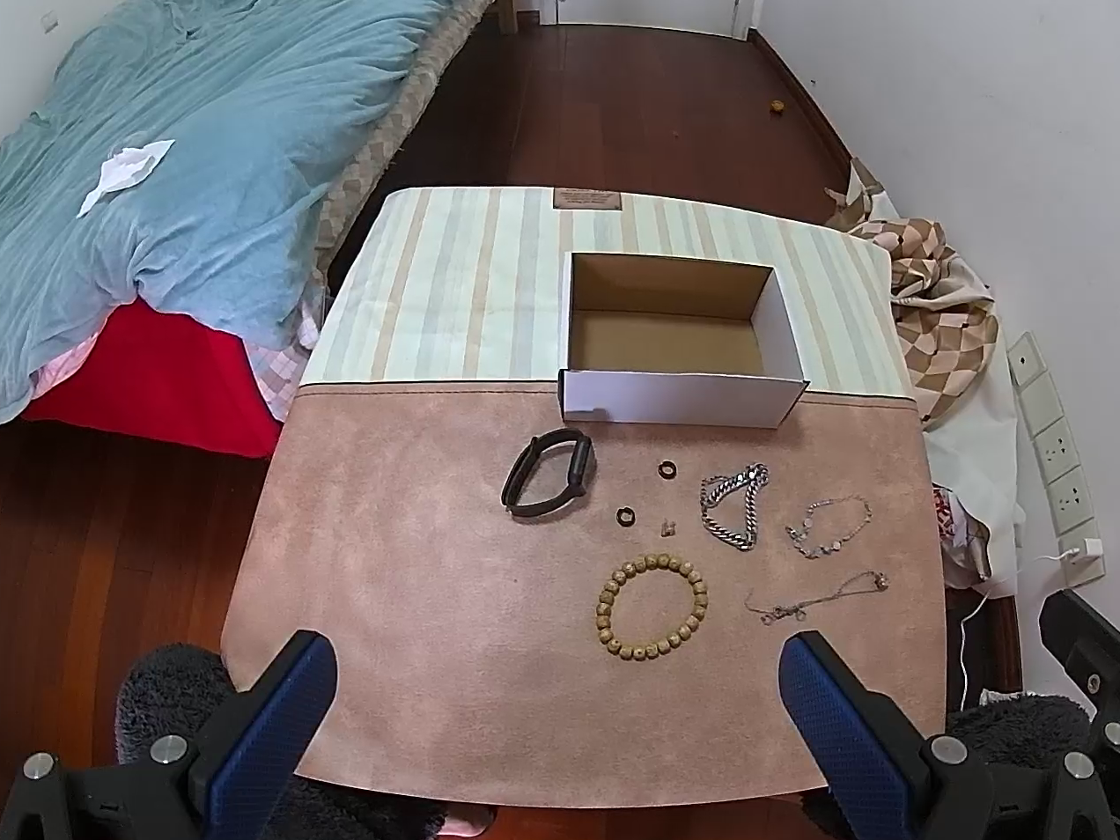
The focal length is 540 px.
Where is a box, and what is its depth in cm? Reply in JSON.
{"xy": [660, 338], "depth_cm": 45.6}
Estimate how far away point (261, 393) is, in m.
0.580
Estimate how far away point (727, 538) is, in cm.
38.2
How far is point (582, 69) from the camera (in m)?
1.550
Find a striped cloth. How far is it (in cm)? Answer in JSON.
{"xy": [450, 291], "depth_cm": 48.6}
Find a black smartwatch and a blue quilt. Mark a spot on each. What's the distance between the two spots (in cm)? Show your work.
Black smartwatch: at (582, 457), depth ≈ 38.4 cm
Blue quilt: at (268, 63), depth ≈ 52.4 cm
Difference in the image plane ≈ 72.4 cm
Depth difference = 52.4 - 38.4 = 14.0 cm
Distance = sqrt(difference in the image plane^2 + depth difference^2) = sqrt(72.4^2 + 14.0^2) = 73.7 cm
